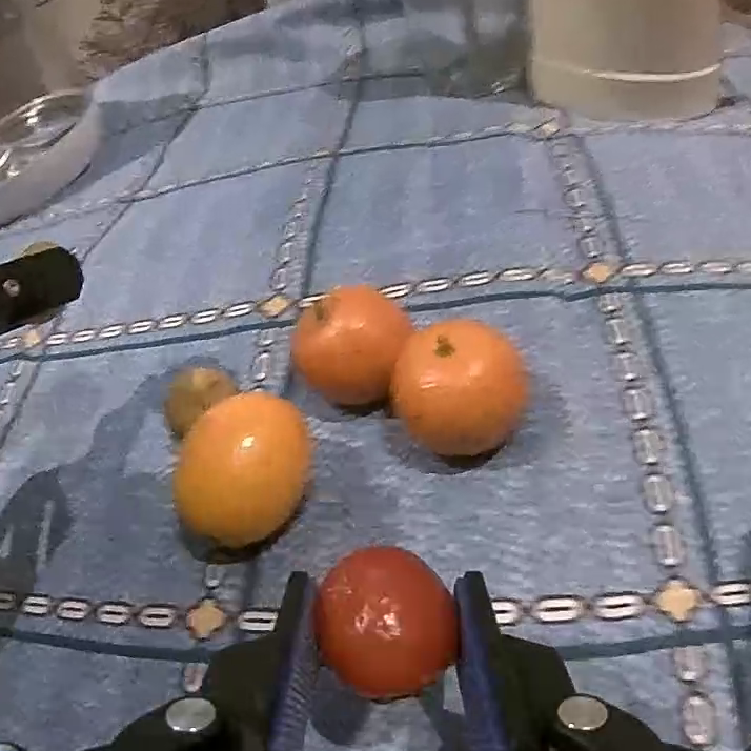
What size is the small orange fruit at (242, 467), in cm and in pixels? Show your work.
Actual span ≈ 4.3 cm
Edge pixels: (217, 542), (267, 394)
Span in the image = √((267 - 217)² + (542 - 394)²) = 156 px
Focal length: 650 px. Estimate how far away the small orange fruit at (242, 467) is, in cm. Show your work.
Distance = focal length × actual span / span in the image = 650 × 4.3 / 156 = 17.9 cm
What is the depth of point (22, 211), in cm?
39.7
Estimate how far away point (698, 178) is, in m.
0.258
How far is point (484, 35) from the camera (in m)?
0.360
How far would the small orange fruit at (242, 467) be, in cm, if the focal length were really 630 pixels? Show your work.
Distance = focal length × actual span / span in the image = 630 × 4.3 / 156 = 17.4 cm
